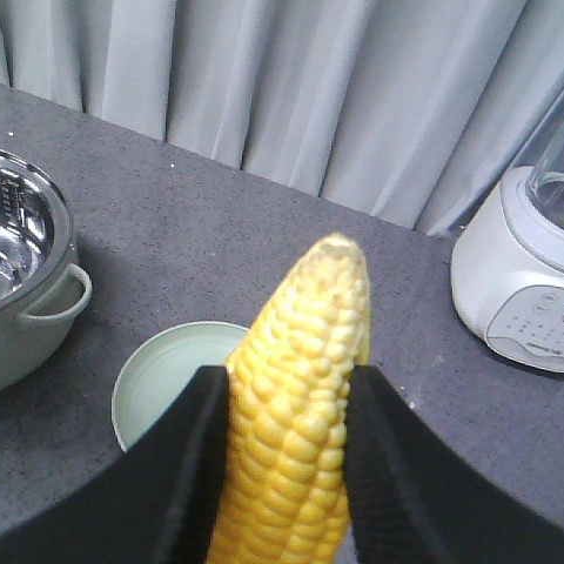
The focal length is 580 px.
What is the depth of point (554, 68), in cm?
67.9
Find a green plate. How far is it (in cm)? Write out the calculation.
Pixel: (161, 367)
Opposite edges: (112, 417), (217, 322)
Size in the image = sqrt((217 - 112)^2 + (417 - 322)^2) = 142 px
Actual size: about 15.1 cm
Distance = focal length * actual size / size in the image = 580 * 15.1 / 142 = 61.7 cm
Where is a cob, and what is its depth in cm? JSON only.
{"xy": [283, 502], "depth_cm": 11.2}
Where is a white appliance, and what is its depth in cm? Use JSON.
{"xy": [561, 255], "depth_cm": 63.0}
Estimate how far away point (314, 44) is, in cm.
74.5
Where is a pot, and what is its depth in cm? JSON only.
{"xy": [6, 206], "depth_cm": 60.6}
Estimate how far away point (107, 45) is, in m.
0.814
